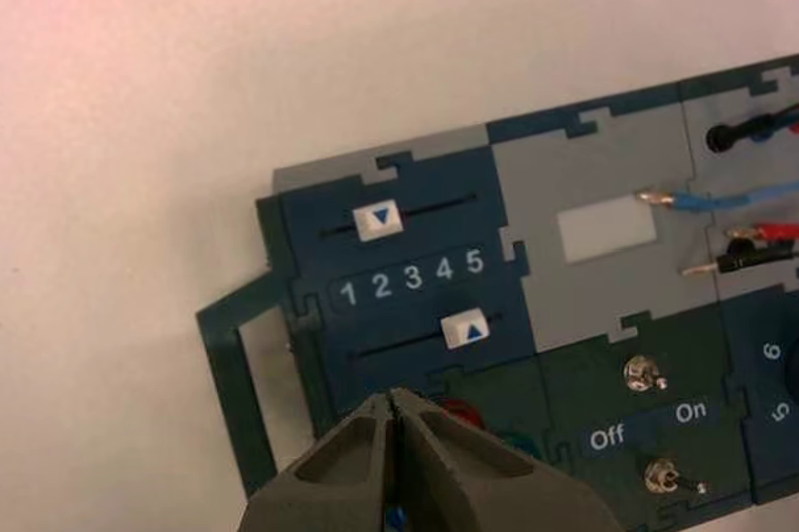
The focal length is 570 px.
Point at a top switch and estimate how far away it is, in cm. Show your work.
Position in the image: (379, 224)
Edge pixels: (357, 226), (399, 215)
Size in pixels = √((399 - 357)² + (226 - 215)²) = 43 px
True size ≈ 1.8 cm
Depth = focal length × true size / size in pixels = 570 × 1.8 / 43 = 23.9 cm
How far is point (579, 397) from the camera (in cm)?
27.4
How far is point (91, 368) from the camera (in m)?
0.323
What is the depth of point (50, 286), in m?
0.317
